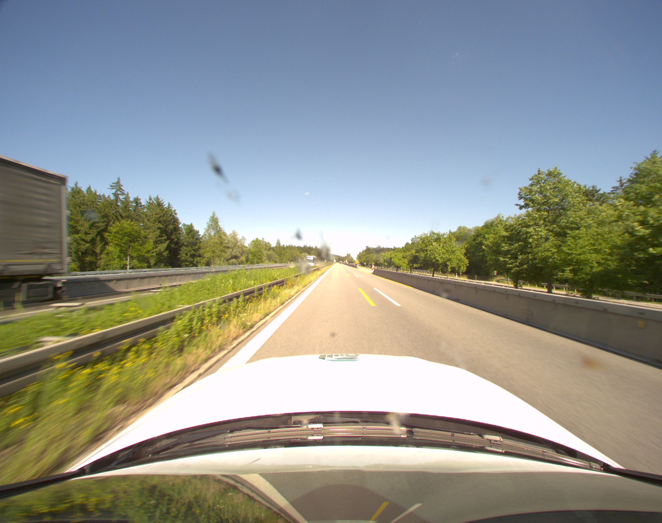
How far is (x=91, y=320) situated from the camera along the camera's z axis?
10.5 feet

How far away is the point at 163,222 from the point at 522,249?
7120 cm

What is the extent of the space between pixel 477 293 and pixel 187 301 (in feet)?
27.2

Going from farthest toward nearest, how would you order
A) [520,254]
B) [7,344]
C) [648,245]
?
[520,254] > [648,245] > [7,344]

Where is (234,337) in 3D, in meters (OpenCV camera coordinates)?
(-1.87, 1.43, 4.61)

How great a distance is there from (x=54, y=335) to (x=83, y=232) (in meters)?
7.55

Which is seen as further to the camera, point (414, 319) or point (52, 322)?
point (414, 319)

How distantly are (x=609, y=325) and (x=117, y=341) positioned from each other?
24.2ft

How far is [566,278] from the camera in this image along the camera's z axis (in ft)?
40.8

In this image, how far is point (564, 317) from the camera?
504cm

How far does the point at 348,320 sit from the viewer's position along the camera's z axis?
664 centimetres

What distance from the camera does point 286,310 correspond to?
313 inches

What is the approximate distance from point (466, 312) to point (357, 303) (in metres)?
3.68

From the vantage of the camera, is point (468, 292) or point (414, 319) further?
point (468, 292)

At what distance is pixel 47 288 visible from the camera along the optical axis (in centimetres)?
718

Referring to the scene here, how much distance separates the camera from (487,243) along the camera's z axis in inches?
723

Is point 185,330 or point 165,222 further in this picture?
point 165,222

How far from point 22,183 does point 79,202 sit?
4.59ft

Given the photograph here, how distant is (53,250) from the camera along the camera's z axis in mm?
7140

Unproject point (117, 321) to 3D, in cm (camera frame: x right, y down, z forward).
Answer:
(-286, 80, 325)

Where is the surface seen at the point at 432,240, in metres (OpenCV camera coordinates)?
(11.54, -2.28, 29.56)

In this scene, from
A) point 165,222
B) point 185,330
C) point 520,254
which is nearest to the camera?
point 185,330

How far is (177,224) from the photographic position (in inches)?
2699
